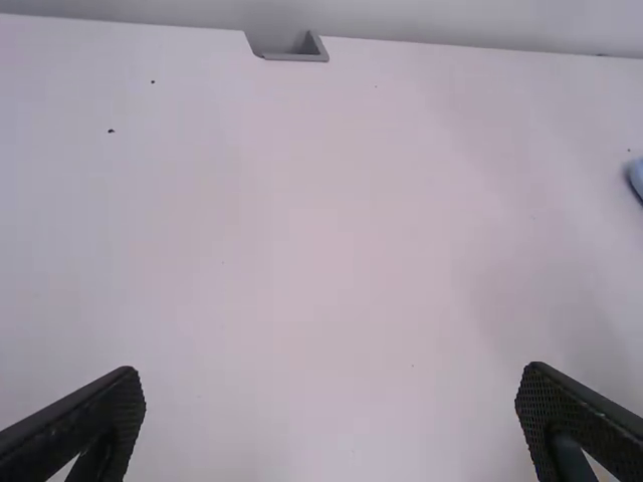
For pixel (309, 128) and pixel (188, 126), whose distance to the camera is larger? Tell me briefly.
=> Pixel (309, 128) is the farther one.
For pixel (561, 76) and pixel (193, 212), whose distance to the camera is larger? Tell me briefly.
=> Pixel (561, 76) is the farther one.
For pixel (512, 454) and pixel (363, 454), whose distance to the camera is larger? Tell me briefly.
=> Pixel (512, 454) is the farther one.
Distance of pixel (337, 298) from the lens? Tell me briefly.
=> Somewhere near 9.0 in.
